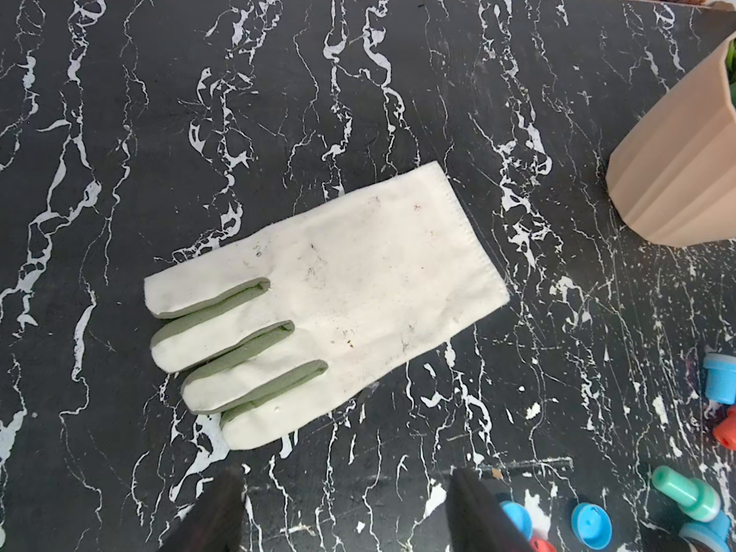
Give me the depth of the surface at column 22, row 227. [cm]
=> It's 26.9cm away.
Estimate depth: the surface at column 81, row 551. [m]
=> Looks like 0.229m.
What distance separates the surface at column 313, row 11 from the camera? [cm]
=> Estimated at 37.0cm.
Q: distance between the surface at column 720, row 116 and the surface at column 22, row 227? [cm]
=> 48.4cm or so.
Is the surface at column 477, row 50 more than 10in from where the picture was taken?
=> Yes
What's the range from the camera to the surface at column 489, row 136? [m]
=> It's roughly 0.371m from the lens.
